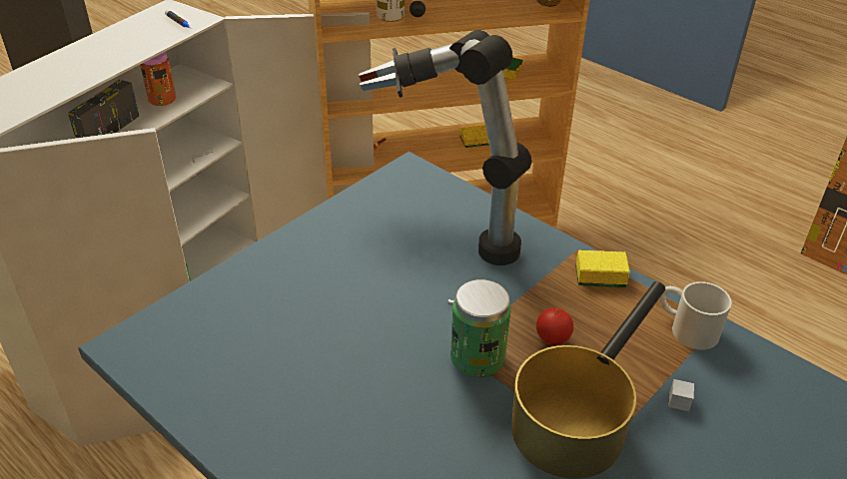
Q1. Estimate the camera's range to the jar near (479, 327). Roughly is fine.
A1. 1.2 m.

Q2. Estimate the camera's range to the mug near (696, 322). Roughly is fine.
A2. 1.3 m.

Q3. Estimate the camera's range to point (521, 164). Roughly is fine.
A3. 1.4 m.

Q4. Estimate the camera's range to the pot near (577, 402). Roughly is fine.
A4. 1.3 m.

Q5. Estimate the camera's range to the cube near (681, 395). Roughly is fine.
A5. 1.3 m.

